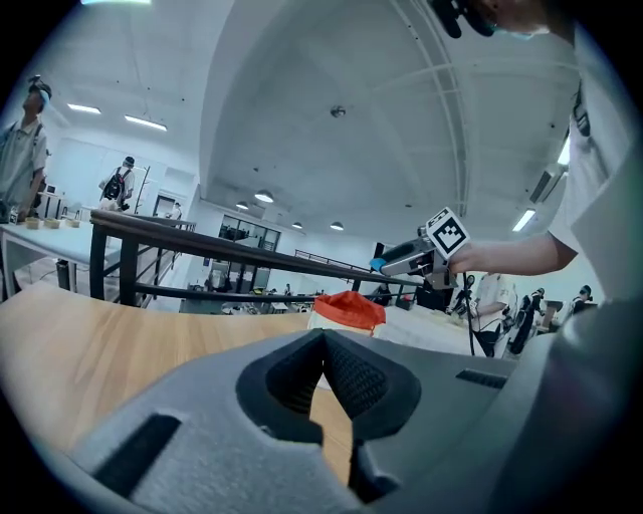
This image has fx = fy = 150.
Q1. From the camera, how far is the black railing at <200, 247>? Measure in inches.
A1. 18.9 inches from the camera.

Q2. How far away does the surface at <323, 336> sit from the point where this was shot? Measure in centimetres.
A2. Somewhere near 10.0 centimetres.

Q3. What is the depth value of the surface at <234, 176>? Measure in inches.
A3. The surface at <234, 176> sits about 176.8 inches away.

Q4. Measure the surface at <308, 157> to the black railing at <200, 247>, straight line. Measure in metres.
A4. That's roughly 3.671 metres.

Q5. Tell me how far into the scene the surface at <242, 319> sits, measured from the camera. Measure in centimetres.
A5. About 51.2 centimetres from the camera.

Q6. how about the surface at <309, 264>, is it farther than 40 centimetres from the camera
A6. Yep.

